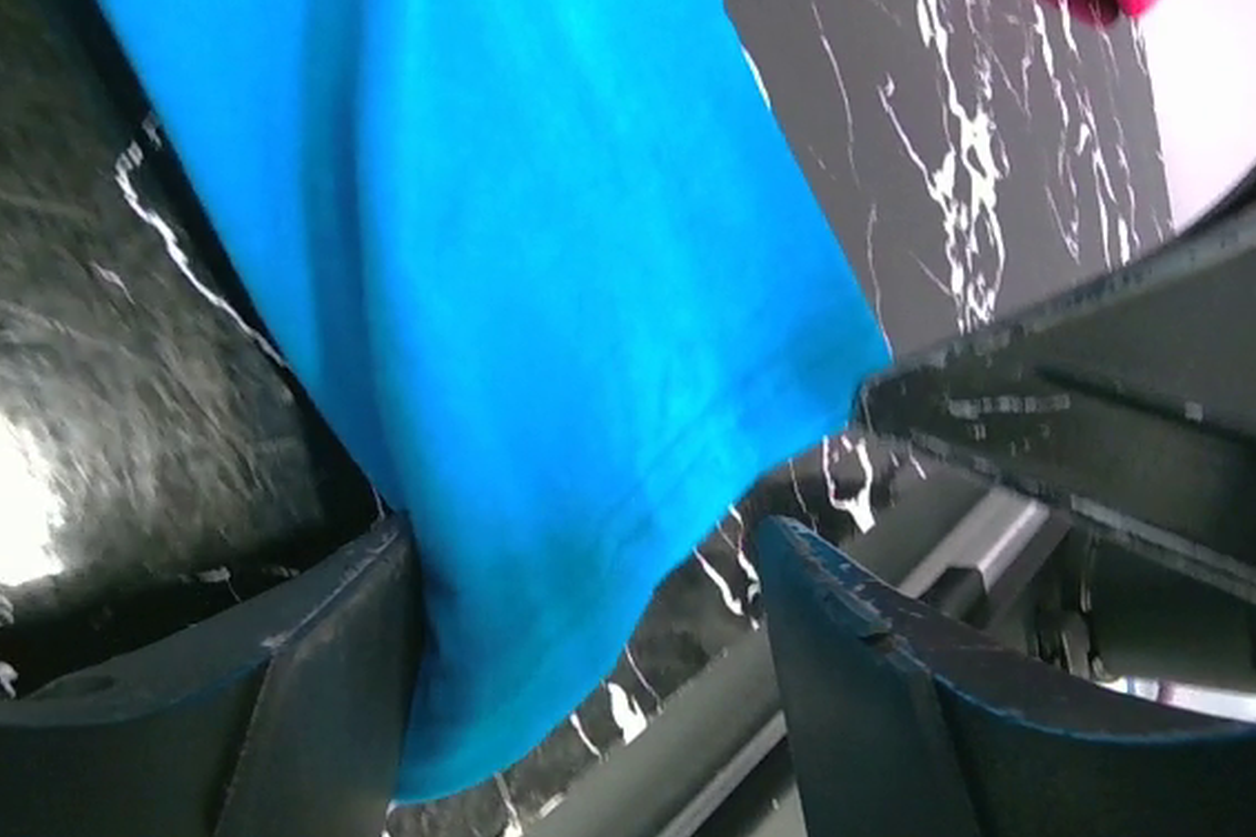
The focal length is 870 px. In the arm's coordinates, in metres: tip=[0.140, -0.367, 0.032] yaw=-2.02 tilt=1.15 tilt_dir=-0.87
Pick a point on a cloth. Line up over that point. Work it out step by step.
Cloth: at (498, 180)
Where the gripper would land: (567, 546)
Error right in the image ≈ -0.016 m
Error up in the image ≈ 0.065 m
Image right, in the arm's axes = (cos(yaw), sin(yaw)) = (cos(-2.02), sin(-2.02)) = (-0.434, -0.901)
Image up, in the arm's axes = (-sin(yaw), cos(yaw)) = (0.901, -0.434)
Move = error right · image right + error up · image up = -0.016 · (-0.434, -0.901) + 0.065 · (0.901, -0.434) = (0.066, -0.014) m
New position = tip + move = (0.140, -0.367) + (0.066, -0.014) = (0.206, -0.381) m
Distance to move = √(0.066² + (-0.014)²) = 0.067 m
Lined up before the move (within 0.02 m)? 0.067 ≥ 0.02, so no
